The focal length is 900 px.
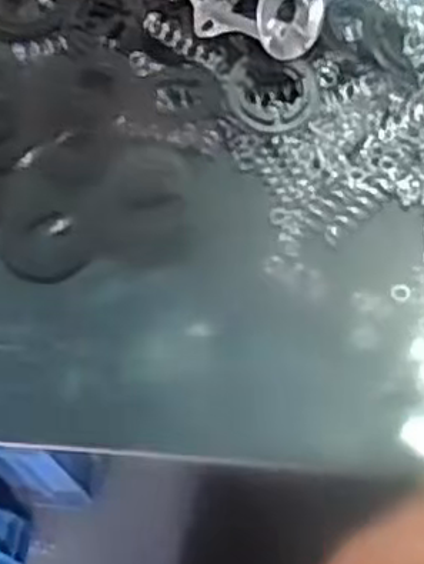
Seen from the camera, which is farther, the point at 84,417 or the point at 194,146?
the point at 194,146

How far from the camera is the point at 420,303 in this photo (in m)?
0.416

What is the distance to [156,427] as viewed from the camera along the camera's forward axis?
0.419 meters

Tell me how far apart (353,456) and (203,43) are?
235 mm

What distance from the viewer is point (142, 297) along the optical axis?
0.440 meters

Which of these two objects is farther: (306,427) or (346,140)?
(346,140)

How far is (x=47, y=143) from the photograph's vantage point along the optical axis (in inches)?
19.22

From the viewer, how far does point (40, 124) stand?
496 millimetres

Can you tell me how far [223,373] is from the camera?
0.422 m

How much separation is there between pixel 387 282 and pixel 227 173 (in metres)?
0.102

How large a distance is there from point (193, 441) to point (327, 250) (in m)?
0.111

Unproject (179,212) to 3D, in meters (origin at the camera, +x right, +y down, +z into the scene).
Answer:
(-0.015, -0.034, 0.455)

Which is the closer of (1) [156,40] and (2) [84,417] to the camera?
(2) [84,417]

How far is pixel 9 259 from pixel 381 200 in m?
0.186

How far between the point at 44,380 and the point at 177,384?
0.199 feet

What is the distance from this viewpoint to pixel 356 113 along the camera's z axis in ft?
1.532

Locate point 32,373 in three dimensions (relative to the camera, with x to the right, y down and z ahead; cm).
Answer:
(-8.2, 4.3, 42.9)

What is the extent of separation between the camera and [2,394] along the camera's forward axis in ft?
1.399

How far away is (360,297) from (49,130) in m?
0.190

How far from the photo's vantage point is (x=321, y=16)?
46.9 centimetres

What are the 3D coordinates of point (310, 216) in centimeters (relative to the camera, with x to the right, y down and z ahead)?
(4.9, -3.2, 44.5)
